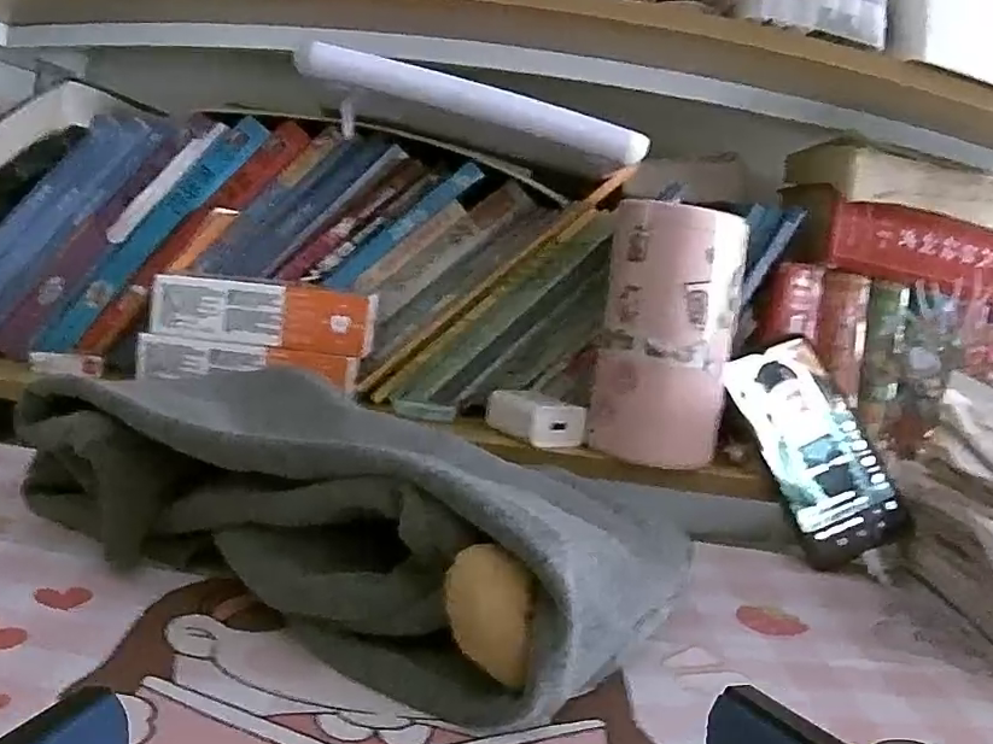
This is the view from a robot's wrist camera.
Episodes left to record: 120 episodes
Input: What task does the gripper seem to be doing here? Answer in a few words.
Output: Handling or folding grey cloth
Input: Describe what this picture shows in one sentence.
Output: A bundled grey cloth with a rounded tan object in its opening lies on a pink patterned surface, in front of a shelf of leaning books, a pink cylinder and a lit phone, with two gripper tips at the bottom edge.
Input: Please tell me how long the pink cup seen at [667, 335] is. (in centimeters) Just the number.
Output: 16.2
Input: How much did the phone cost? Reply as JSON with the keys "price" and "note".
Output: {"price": null, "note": "The photo doesn't show what the phone cost, so I can't tell."}
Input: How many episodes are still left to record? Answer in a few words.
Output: 120 episodes
